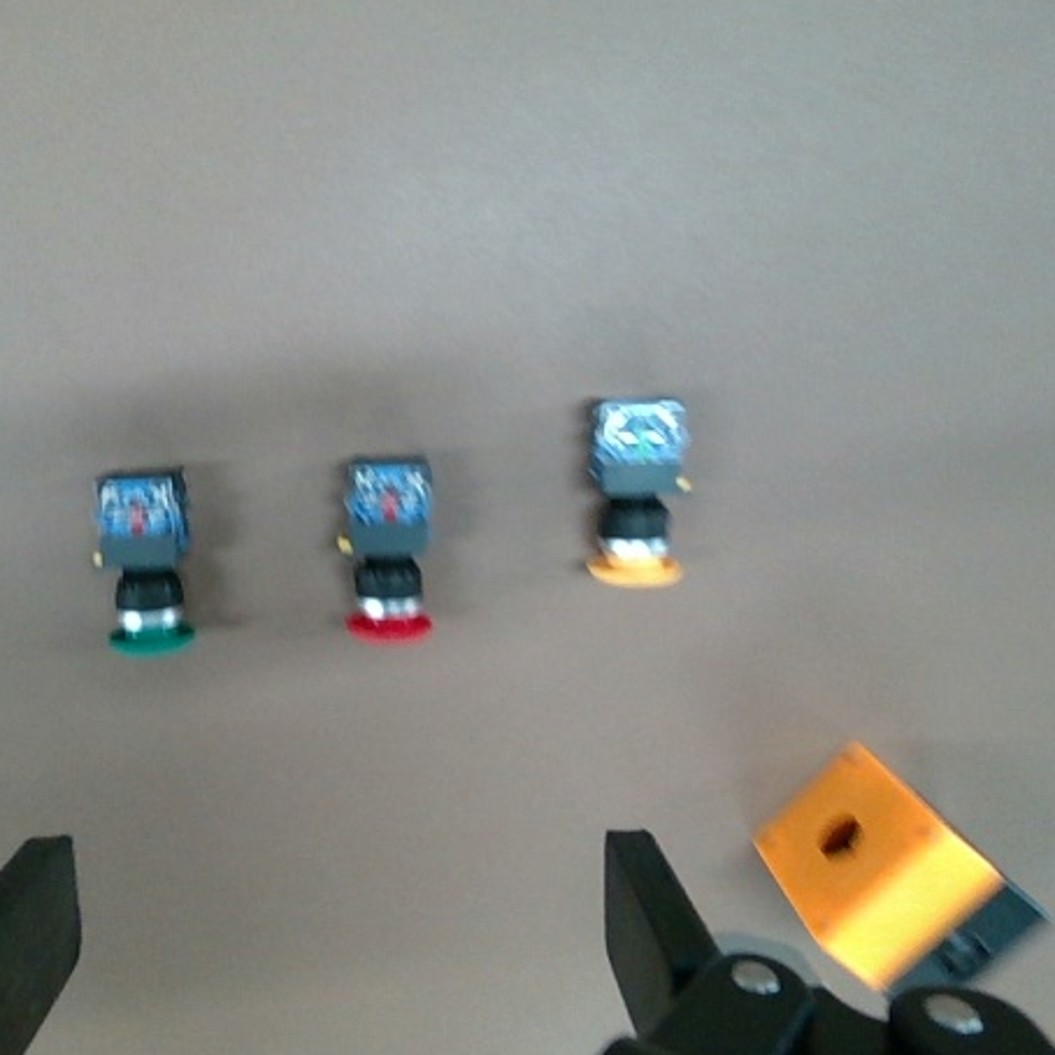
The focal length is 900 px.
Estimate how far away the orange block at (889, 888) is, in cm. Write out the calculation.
True size ≈ 7.3 cm
Endpoints: (830, 954), (951, 822)
Size in the image = √((951 − 830)² + (954 − 822)²) = 179 px
Depth = focal length × true size ÷ size in the image = 900 × 7.3 ÷ 179 = 36.7 cm
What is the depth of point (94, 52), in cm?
35.7
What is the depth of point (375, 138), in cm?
36.4
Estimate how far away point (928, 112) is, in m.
0.360
